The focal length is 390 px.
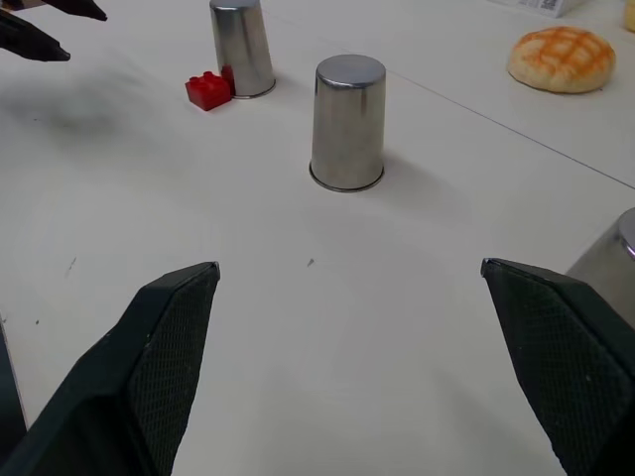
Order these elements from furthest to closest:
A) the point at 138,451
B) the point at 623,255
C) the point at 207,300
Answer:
1. the point at 623,255
2. the point at 207,300
3. the point at 138,451

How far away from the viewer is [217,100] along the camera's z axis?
368mm

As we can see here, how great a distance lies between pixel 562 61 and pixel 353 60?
0.240 m

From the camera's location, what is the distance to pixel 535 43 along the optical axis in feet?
1.239

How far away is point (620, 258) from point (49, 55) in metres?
0.392

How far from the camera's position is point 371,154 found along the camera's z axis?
0.270m

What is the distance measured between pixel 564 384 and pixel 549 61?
1.294ft

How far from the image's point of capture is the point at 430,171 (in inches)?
11.81

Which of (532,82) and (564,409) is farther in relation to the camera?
(532,82)

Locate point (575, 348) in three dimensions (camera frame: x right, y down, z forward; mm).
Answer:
(46, 19, 68)

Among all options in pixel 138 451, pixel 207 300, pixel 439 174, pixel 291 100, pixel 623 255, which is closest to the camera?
pixel 138 451

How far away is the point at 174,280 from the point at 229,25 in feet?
1.056

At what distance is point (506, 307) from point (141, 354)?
7.9cm

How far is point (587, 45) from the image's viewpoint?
0.366 m

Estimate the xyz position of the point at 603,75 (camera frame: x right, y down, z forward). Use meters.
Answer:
(0.275, -0.152, 0.365)

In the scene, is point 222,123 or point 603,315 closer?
point 603,315

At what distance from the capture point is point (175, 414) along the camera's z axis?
72 mm

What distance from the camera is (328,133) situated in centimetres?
25.7

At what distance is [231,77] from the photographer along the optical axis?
1.211ft

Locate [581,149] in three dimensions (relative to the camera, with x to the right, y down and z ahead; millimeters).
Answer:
(219, -72, 315)

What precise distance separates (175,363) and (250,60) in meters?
0.346

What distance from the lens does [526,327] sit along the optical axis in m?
0.083

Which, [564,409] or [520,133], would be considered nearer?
[564,409]
